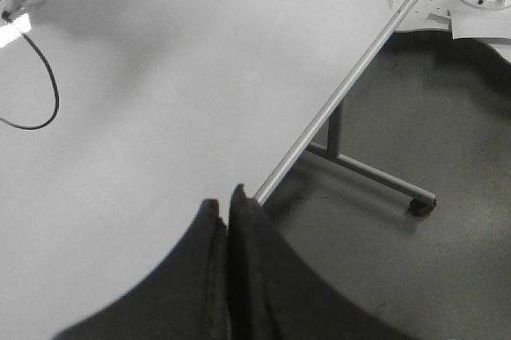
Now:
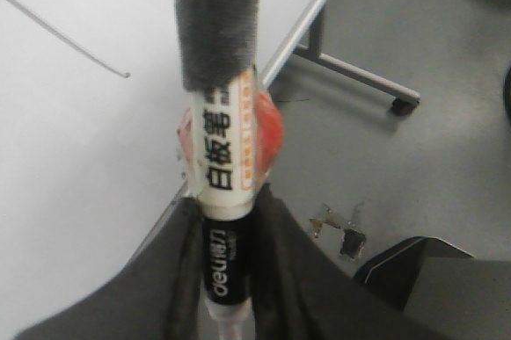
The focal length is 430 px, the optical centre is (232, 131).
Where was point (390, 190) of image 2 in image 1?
[410, 291]
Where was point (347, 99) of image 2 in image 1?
[366, 198]
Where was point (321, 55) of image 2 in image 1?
[339, 156]
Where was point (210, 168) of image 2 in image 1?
moved
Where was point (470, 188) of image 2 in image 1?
[493, 294]
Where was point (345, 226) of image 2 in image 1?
hidden
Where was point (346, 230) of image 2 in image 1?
hidden
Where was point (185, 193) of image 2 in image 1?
hidden
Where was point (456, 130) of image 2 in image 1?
[476, 233]
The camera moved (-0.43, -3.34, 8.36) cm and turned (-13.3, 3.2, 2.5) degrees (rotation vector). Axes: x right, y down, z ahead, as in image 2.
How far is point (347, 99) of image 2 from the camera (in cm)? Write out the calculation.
In image 1: (366, 198)
Lens distortion: small
Without the rotation = (366, 198) rotated by (13.3, -3.2, -2.5) degrees = (340, 92)
Parallax in x = 340 - 347 = -7 px, too small to triangulate
Depth by eye ≈ 136.0 cm
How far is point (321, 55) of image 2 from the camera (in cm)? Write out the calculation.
In image 1: (339, 156)
Lens distortion: small
Without the rotation = (339, 156) rotated by (13.3, -3.2, -2.5) degrees = (314, 51)
Parallax in x = 314 - 321 = -7 px, too small to triangulate
Depth by eye ≈ 136.0 cm
